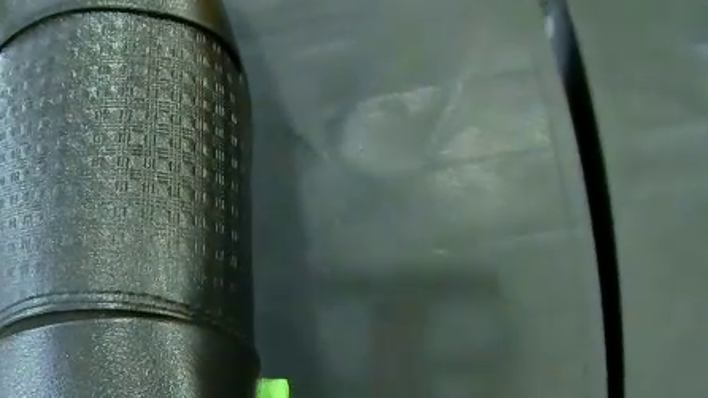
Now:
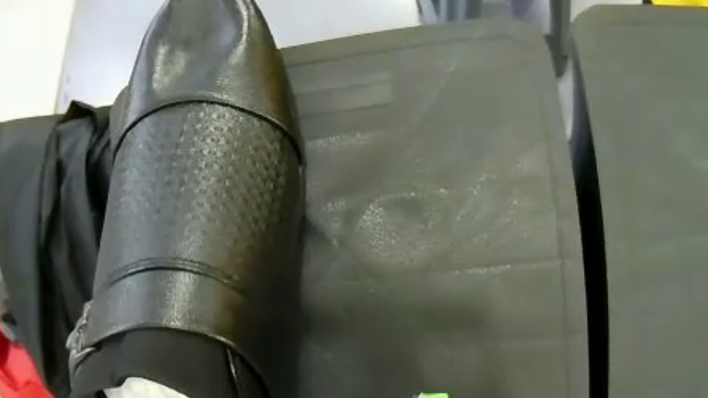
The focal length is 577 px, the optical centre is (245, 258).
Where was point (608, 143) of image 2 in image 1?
[592, 32]
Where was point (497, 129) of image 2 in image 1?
[477, 24]
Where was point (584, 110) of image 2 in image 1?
[564, 2]
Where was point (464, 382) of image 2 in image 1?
[468, 285]
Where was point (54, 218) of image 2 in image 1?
hidden
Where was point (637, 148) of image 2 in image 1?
[622, 36]
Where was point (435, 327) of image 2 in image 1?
[432, 228]
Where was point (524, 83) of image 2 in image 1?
out of view
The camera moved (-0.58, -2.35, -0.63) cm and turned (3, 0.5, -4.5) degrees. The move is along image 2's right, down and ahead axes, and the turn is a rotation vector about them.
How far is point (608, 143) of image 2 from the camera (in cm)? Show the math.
Same point in image 1: (592, 32)
Lens distortion: too large to triangulate
Estimated depth: about 21.5 cm
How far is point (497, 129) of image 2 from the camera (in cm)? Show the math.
Same point in image 1: (477, 24)
Lens distortion: too large to triangulate
Estimated depth: about 22.8 cm
